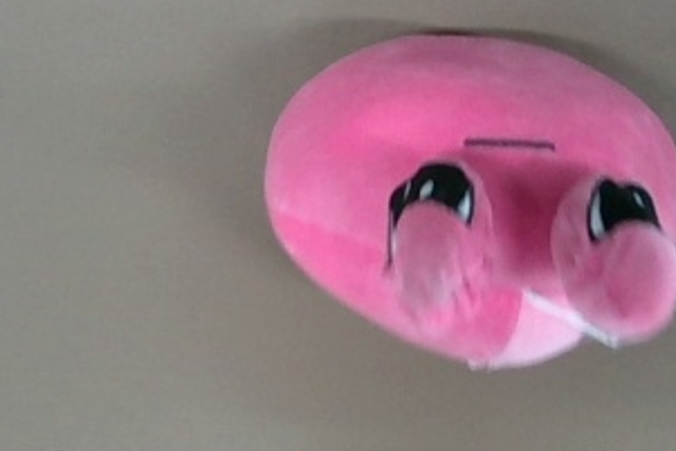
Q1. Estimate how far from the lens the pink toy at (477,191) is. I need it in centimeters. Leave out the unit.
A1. 30.3

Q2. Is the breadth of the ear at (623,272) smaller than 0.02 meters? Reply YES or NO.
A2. NO

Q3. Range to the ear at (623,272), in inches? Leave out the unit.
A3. 11.2

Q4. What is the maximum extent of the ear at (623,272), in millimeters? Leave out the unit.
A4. 56

